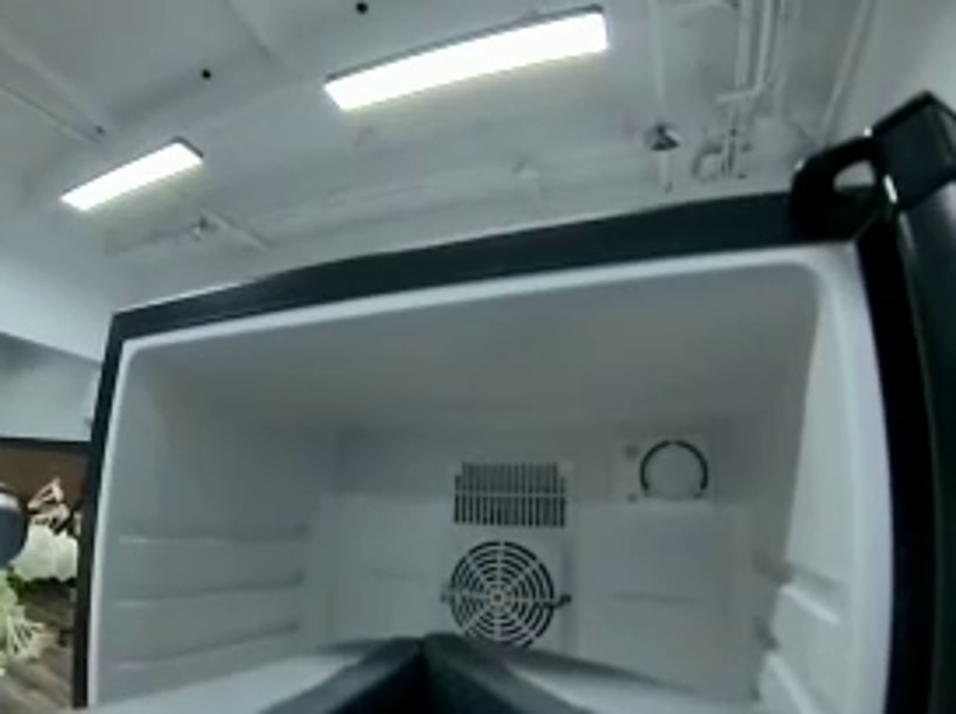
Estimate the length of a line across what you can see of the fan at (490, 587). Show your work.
Actual size: about 8.0 cm
Opposite edges: (450, 574), (553, 608)
Apparent size = sqrt((553 - 450)^2 + (608 - 574)^2) = 108 px
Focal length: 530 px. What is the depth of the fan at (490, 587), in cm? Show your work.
Depth = focal length * actual size / apparent size = 530 * 8.0 / 108 = 39.3 cm
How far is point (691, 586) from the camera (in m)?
0.313
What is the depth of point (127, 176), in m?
2.752
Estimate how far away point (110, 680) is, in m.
0.262
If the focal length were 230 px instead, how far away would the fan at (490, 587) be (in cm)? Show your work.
Depth = focal length * actual size / apparent size = 230 * 8.0 / 108 = 17.0 cm
